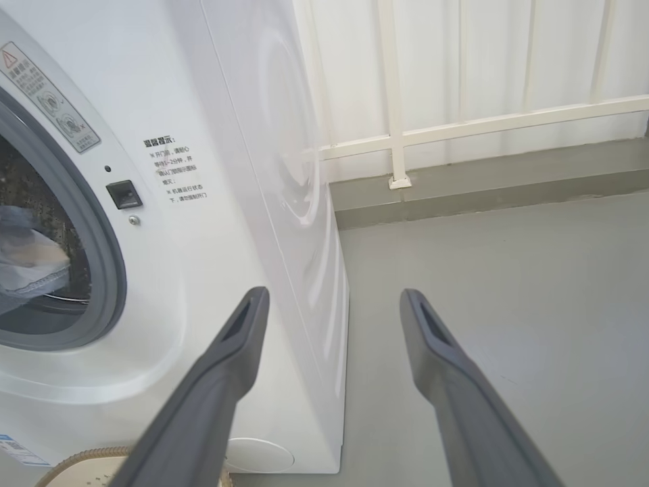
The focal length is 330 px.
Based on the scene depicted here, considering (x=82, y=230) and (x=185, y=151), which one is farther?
(x=82, y=230)

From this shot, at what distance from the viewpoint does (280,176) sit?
1.087ft

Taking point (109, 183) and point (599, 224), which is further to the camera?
point (599, 224)

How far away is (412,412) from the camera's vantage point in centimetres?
52.8

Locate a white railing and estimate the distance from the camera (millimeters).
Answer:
(499, 122), 923 millimeters

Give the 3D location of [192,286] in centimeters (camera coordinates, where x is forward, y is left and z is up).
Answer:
(27.6, 11.0, -3.6)

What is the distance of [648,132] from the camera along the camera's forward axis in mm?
990

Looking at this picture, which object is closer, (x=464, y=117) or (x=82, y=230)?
(x=82, y=230)

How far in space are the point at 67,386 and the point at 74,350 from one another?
0.073 metres

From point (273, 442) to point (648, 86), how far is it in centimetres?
123.9

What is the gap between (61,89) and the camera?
212 mm

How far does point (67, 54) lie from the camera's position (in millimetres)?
186

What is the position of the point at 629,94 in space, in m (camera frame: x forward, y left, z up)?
(0.879, -0.834, 0.408)

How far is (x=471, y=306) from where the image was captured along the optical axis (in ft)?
2.289

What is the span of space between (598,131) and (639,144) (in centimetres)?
12.5

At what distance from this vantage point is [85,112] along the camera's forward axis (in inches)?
8.65

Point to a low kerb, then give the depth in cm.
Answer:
(534, 168), 100.8 cm

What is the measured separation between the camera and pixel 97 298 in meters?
0.319

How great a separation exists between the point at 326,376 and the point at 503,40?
93.6 cm
